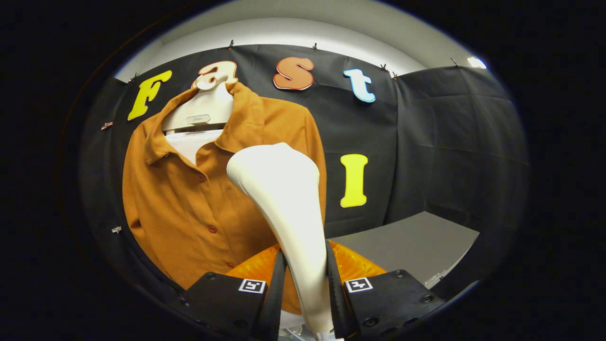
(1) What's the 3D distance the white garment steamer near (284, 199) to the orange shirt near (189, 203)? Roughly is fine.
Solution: About 189 mm apart.
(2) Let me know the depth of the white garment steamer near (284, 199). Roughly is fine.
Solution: I'd estimate 111 mm.
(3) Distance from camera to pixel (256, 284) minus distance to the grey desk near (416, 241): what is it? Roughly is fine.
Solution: Roughly -268 mm.
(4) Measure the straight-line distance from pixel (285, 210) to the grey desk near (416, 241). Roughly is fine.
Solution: roughly 443 mm
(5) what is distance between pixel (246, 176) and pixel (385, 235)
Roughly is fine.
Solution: Best guess: 441 mm.
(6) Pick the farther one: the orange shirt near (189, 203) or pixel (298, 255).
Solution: I'd go with the orange shirt near (189, 203).
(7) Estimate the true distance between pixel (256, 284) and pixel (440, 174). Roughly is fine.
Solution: About 1010 mm apart.
